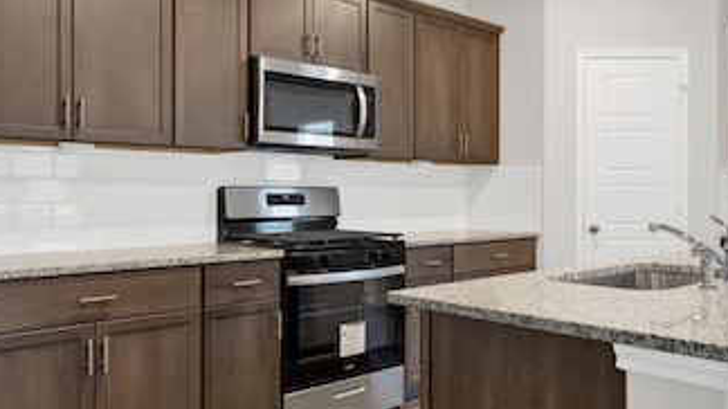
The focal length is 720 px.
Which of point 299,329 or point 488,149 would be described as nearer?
point 299,329

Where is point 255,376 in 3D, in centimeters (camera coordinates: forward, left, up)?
(303, 46, -73)

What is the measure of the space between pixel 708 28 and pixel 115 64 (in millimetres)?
3531

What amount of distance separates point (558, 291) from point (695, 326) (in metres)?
0.50

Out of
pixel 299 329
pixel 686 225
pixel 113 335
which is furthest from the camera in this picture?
pixel 686 225

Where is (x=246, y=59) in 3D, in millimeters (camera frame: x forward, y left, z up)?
(3390, 546, 670)

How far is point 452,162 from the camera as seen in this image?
4.54 metres

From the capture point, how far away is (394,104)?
13.5 ft

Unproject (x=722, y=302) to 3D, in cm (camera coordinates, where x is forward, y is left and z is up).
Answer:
(160, -82, -22)

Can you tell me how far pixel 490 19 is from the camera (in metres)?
4.90

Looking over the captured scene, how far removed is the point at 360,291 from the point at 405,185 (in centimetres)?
128

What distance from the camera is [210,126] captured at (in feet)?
10.7

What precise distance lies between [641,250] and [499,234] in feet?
3.02

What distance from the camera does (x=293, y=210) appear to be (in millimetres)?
3842

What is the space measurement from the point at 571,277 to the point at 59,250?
2117 mm

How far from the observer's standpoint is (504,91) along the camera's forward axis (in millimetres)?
4807

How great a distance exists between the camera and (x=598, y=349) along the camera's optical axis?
1463mm

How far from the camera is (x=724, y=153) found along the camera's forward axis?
4534 mm

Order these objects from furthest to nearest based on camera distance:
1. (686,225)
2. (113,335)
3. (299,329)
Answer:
(686,225) > (299,329) > (113,335)

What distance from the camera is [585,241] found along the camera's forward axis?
14.6 ft

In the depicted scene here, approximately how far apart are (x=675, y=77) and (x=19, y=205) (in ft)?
12.4

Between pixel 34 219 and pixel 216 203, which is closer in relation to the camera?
pixel 34 219
